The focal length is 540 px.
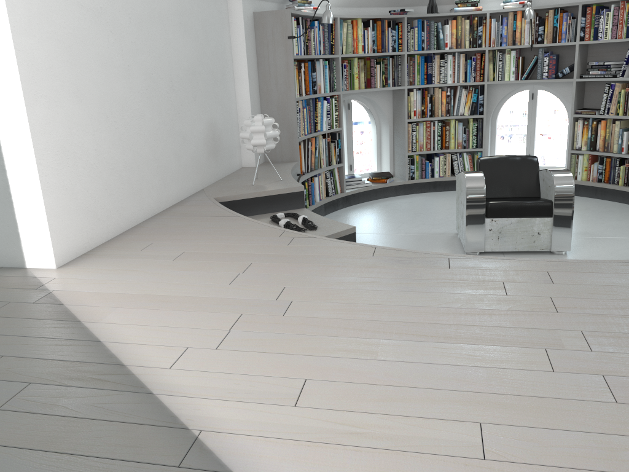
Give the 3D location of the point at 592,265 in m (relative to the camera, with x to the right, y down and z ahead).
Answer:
(1.16, 0.19, 2.28)

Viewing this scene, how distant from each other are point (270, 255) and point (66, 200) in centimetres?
104

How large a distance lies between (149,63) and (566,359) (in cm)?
289

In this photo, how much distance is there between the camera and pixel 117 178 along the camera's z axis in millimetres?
3083

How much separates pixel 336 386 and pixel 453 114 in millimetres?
5494

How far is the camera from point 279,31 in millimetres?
4890

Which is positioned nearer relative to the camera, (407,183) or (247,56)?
(247,56)

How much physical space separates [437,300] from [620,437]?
83 cm

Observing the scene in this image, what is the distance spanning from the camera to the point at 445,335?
5.81 ft

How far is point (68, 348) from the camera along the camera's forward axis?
1816 millimetres

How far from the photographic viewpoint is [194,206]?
12.0ft

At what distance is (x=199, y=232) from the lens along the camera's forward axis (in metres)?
3.07

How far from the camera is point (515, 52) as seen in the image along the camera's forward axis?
6.16 meters

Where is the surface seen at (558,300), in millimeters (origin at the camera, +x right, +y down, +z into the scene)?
(884, 294, 1975)

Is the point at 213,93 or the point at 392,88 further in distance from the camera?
the point at 392,88

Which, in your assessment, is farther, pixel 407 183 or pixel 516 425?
pixel 407 183

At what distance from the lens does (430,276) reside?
2.26 meters

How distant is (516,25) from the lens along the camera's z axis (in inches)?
238

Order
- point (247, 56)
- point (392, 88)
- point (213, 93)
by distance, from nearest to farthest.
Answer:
point (213, 93)
point (247, 56)
point (392, 88)

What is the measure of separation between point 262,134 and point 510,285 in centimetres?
250

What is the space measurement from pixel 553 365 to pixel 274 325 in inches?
35.2

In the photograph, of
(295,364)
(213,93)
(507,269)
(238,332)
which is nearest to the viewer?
(295,364)

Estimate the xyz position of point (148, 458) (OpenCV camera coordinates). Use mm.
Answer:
(-390, 559, 1277)
